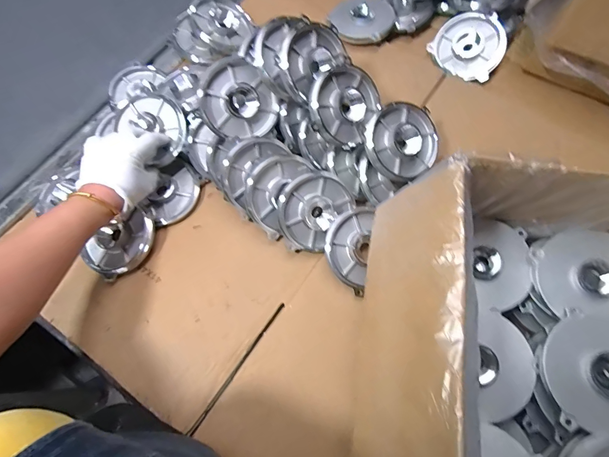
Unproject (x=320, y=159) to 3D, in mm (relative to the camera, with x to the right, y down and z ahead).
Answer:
(24, -105, 556)

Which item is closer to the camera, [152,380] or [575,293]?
[575,293]

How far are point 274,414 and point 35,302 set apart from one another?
0.984 feet

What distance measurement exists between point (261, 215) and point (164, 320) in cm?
19.8

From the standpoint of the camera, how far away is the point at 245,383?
47.6 cm

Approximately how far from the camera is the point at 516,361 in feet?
1.265

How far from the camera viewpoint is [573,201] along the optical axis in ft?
1.221

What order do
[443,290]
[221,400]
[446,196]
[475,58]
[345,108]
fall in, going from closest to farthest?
[443,290] → [446,196] → [221,400] → [345,108] → [475,58]

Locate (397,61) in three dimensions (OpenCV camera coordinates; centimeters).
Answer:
(17.7, -31.9, 69.8)

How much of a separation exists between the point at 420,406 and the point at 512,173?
227 mm

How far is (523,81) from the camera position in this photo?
680 mm

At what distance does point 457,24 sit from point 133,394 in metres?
0.778

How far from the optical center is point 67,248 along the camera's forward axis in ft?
1.340

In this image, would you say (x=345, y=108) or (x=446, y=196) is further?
(x=345, y=108)

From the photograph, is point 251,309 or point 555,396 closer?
point 555,396

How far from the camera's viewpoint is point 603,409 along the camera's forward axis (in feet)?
1.107

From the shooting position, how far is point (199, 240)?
0.549m

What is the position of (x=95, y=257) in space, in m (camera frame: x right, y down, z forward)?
(-0.305, 0.042, 0.536)

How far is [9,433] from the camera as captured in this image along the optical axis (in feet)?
0.705

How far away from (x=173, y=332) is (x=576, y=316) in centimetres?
48.1

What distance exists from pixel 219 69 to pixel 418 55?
0.414 m

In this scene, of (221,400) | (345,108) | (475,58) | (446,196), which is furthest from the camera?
(475,58)

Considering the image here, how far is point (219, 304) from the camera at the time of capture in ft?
1.698
